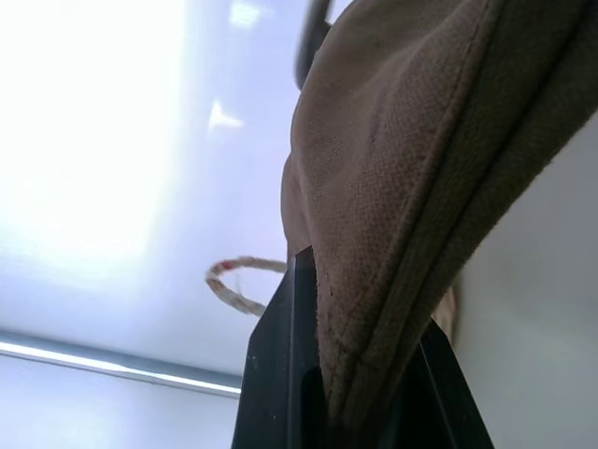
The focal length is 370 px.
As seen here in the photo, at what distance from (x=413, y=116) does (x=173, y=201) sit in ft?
2.610

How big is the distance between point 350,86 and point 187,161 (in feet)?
2.287

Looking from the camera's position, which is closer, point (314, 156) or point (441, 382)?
point (441, 382)

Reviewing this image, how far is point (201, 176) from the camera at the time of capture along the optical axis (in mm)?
772

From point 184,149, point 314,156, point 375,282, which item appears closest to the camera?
point 375,282

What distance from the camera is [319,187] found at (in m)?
0.086

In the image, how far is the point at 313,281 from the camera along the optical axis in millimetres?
73

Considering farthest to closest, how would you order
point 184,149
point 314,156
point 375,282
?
point 184,149
point 314,156
point 375,282

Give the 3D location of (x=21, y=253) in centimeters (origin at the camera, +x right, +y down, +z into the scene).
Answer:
(-65.4, 6.4, 85.6)

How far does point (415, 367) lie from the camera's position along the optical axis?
67mm

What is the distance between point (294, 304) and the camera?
6.9 cm

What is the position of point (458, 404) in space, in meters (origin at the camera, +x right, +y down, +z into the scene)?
(0.027, 0.030, 0.061)

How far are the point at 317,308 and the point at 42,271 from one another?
102.2 cm

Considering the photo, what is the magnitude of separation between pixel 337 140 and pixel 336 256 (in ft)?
0.142

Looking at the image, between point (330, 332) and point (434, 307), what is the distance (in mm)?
17

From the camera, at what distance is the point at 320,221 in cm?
7.3

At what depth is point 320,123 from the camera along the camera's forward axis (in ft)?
0.365

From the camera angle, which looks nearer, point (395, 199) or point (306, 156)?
point (395, 199)

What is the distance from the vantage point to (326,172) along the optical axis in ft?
0.293

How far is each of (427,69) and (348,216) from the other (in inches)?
1.06

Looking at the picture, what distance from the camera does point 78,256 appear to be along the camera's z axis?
2.820 feet

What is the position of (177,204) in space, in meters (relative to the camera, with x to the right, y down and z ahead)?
(-0.265, -0.047, 0.802)
